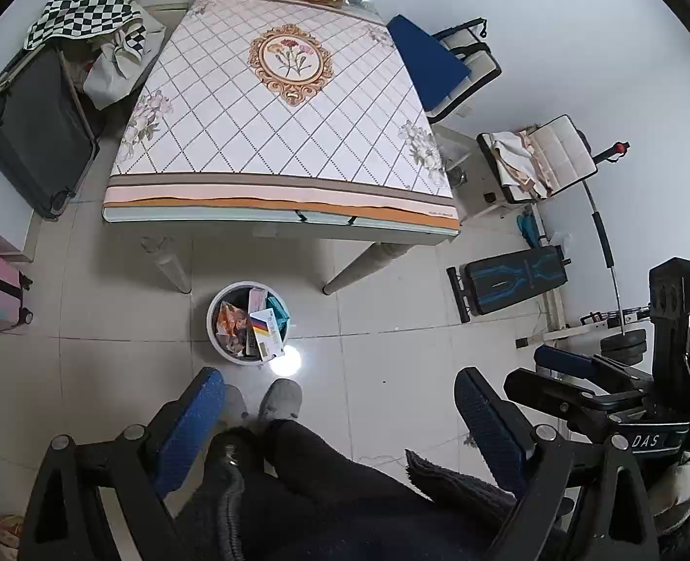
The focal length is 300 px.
depth of the tabletop near (282, 114): 50.6 cm
pixel (171, 190) or pixel (184, 259) farther away: pixel (184, 259)
pixel (105, 182) → pixel (177, 382) length: 91.5 cm
